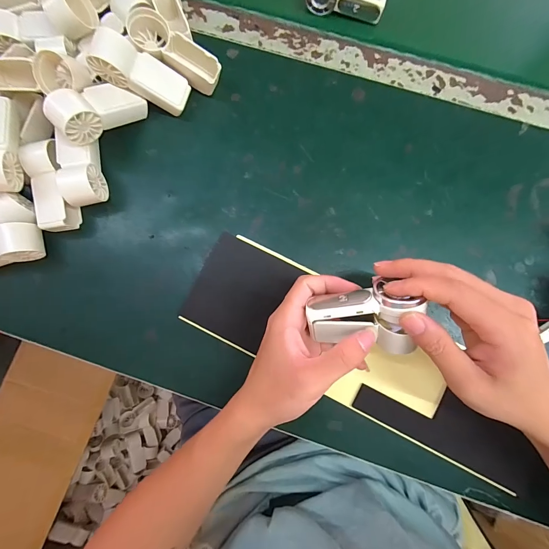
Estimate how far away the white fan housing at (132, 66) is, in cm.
30.6
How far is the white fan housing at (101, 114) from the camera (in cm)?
30.9
